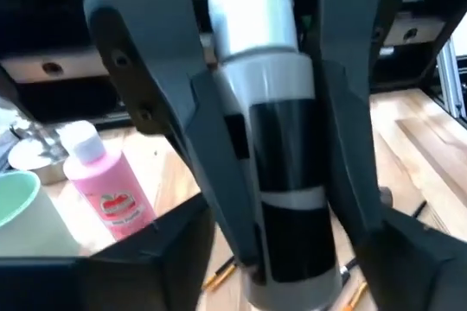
Query: How big is the gap between the gripper tips and the white cap @ x=80, y=139? In cm, please. No need to be exact. Just the number.
Result: 20
Query: How much do the fingers need to go left or right to get in line with the bottle @ x=96, y=167? In cm, please. No need to be exact. Just the number. Use signs: + is right.
Result: -15
Query: From the tips of the fingers, how far forward along the approach axis is the bottle @ x=96, y=167? In cm, please. No need to be exact. Just the number.
Result: 12
